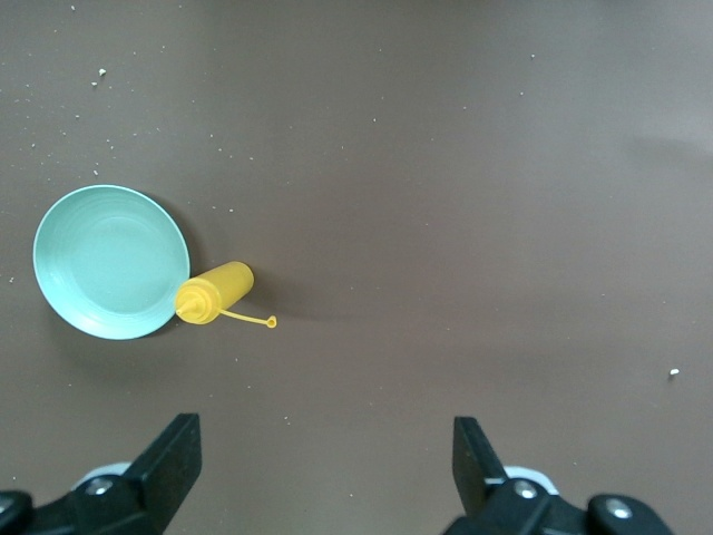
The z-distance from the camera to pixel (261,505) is 62.6 cm.
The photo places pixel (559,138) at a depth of 54.4 cm.
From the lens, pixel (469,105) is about 53.7 cm away.
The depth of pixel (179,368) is 59.1 cm.
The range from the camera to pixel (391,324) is 58.1 cm.
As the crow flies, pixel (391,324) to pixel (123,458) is 43.2 cm.
